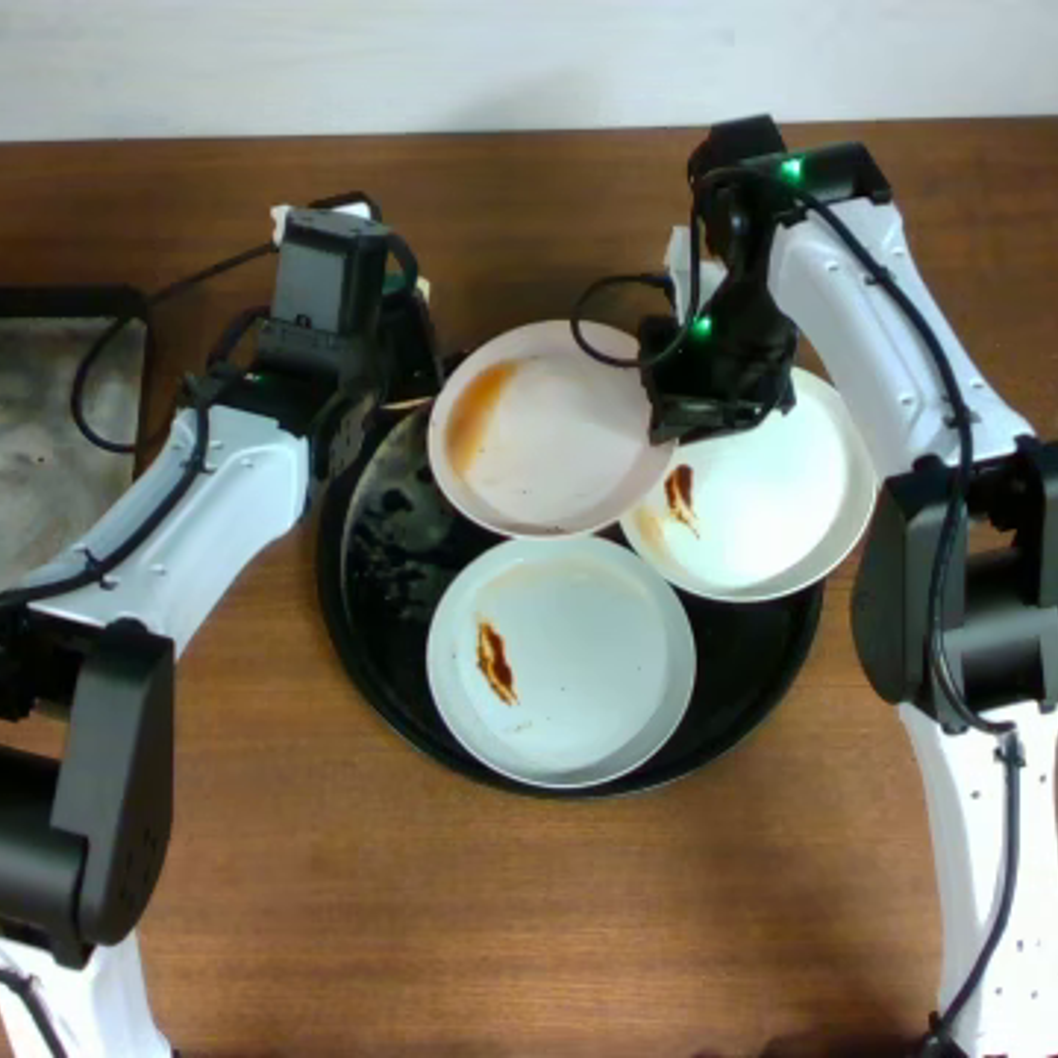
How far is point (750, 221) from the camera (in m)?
0.727
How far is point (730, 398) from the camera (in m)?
0.867
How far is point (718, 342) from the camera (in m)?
0.837
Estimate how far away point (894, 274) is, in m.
0.669
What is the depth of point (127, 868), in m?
0.502
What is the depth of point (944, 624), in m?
0.608
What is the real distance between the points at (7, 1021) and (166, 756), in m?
0.171
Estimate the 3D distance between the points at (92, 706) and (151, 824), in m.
0.063
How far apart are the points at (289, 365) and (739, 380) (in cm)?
29.9
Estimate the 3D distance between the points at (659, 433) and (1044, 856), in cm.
39.6
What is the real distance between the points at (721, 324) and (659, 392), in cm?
5.8
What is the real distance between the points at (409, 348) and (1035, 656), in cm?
40.4
